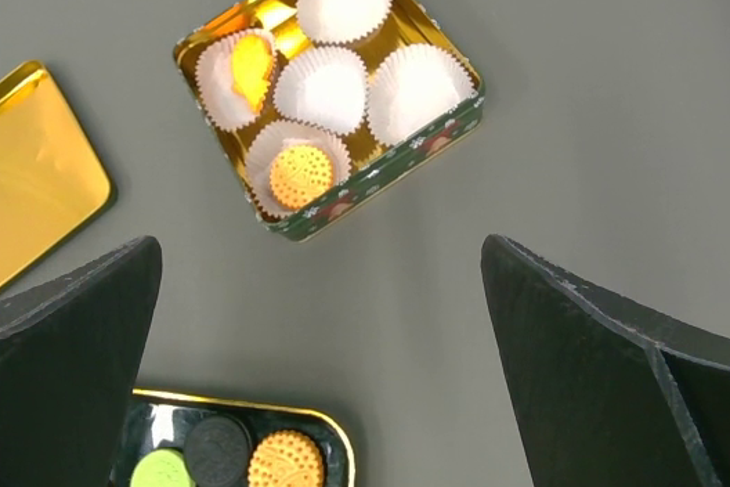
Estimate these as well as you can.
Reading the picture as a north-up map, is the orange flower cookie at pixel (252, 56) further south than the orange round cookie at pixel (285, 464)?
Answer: No.
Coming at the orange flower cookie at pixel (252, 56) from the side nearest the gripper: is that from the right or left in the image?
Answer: Right.
